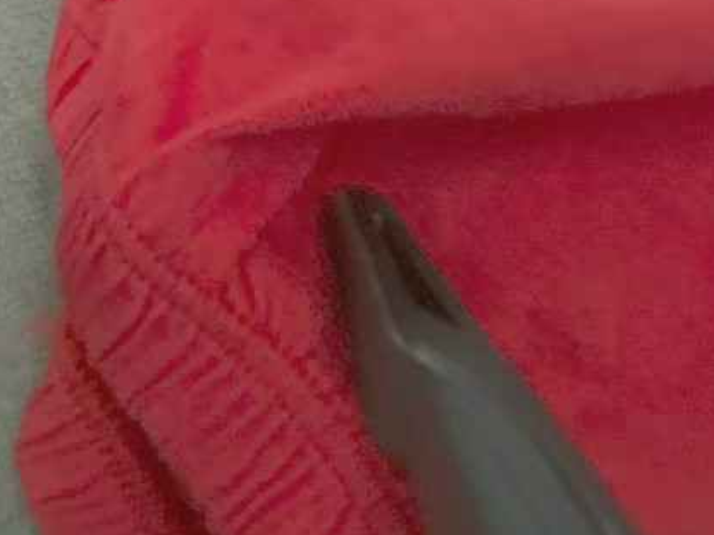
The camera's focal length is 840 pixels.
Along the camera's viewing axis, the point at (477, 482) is 78 mm out.
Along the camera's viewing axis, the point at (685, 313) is 140 mm out.
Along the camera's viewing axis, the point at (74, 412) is 117 mm out.
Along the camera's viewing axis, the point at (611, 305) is 137 mm out.
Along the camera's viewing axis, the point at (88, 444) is 116 mm out.
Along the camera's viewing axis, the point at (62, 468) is 114 mm out.
